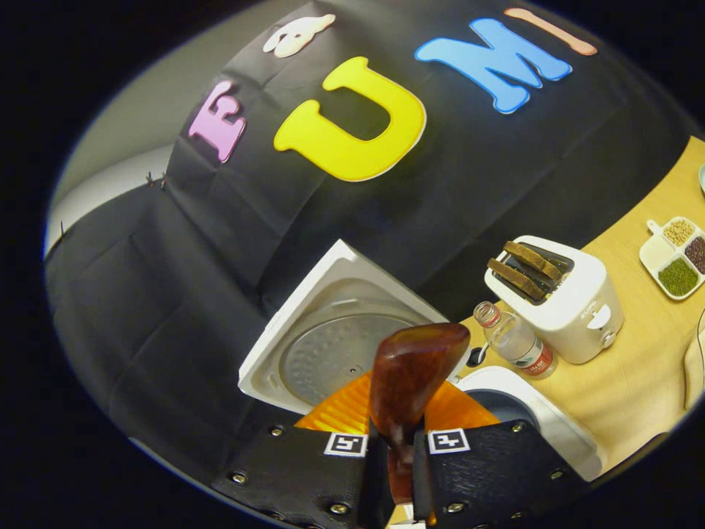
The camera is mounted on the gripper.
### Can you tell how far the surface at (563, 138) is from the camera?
Its depth is about 28 centimeters.

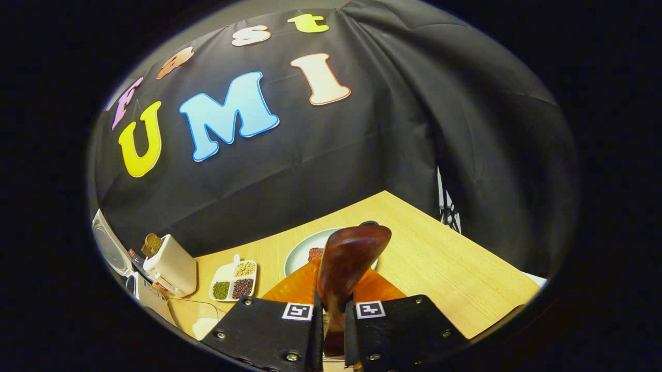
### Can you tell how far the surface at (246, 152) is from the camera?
Its depth is about 50 centimeters.

